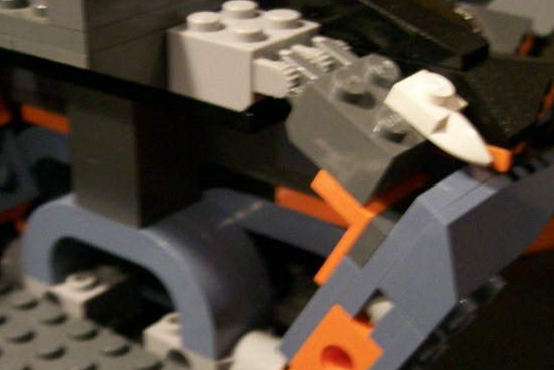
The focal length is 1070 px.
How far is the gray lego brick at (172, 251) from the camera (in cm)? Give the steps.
Edge pixels: (38, 207), (270, 309)
Actual size ≈ 4.6 cm
Size in the image = √((270 − 38)² + (309 − 207)²) = 253 px
Depth = focal length × actual size / size in the image = 1070 × 4.6 / 253 = 19.5 cm
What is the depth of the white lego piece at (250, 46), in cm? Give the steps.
Edge pixels: (168, 34), (316, 34)
Actual size ≈ 2.2 cm
Size in the image = 316 − 168 = 148 px
Depth = focal length × actual size / size in the image = 1070 × 2.2 / 148 = 15.9 cm
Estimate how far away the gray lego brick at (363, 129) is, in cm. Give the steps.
Edge pixels: (314, 77), (371, 200)
Actual size ≈ 1.9 cm
Size in the image = √((371 − 314)² + (200 − 77)²) = 136 px
Depth = focal length × actual size / size in the image = 1070 × 1.9 / 136 = 14.9 cm
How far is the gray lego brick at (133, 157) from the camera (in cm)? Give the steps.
Edge pixels: (134, 101), (134, 226)
Actual size ≈ 2.1 cm
Size in the image = 226 − 101 = 125 px
Depth = focal length × actual size / size in the image = 1070 × 2.1 / 125 = 18.0 cm
